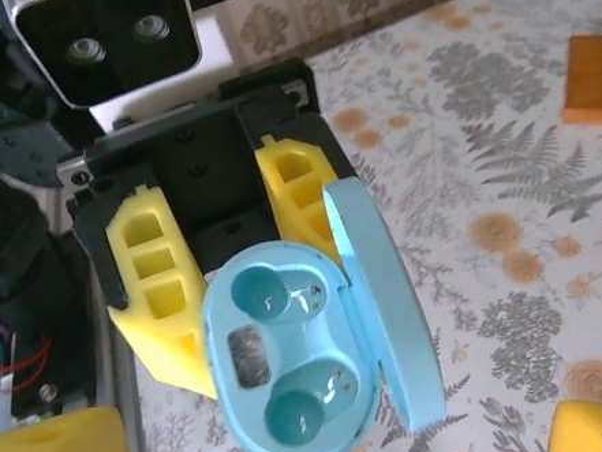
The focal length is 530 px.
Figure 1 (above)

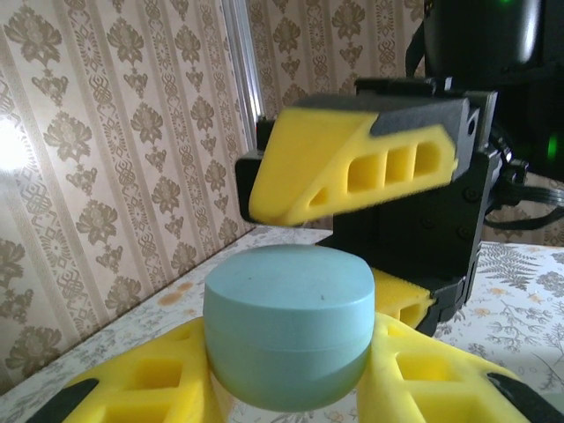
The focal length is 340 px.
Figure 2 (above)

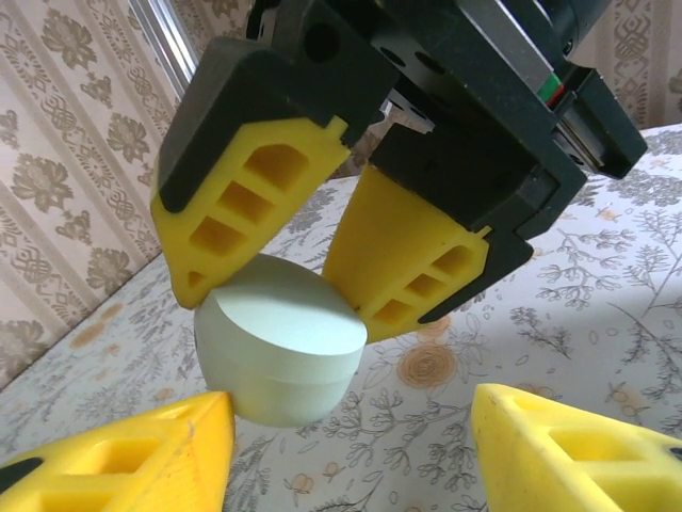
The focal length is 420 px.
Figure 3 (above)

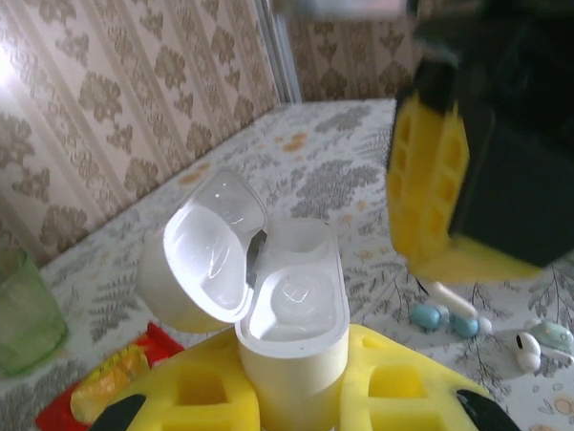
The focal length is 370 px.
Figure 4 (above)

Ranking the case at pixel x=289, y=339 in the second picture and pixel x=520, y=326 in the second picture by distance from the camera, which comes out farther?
Pixel x=520, y=326 in the second picture is the farther one.

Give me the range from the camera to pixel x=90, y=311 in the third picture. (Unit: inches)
I'd say 21.3 in.

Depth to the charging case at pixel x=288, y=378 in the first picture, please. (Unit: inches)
5.2 in, roughly.

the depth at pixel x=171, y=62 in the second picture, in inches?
The camera is 25.7 in from pixel x=171, y=62 in the second picture.

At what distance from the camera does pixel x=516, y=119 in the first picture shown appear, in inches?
The depth is 20.3 in.

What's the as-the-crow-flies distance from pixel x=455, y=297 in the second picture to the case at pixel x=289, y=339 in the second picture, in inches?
Roughly 4.1 in.

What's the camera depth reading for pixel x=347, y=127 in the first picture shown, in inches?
22.7 in, roughly.

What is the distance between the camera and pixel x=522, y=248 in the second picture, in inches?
22.6 in from the camera.

